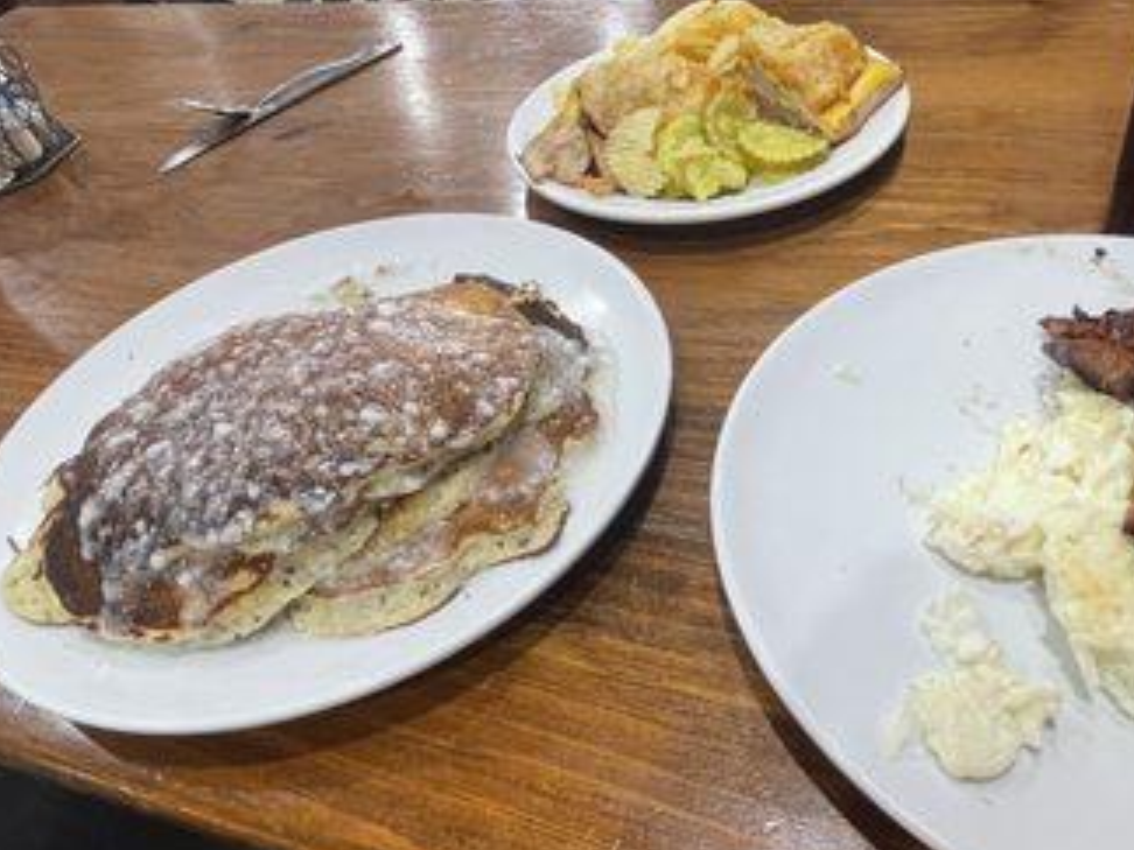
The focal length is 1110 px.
The estimated depth of the glazed pancake at (271, 463) from the camera is 32.3 cm.
A ruler laid along the glazed pancake at (271, 463) would read about 17.5 cm.
In this image, the depth of the knife is roughly 58.5 cm.
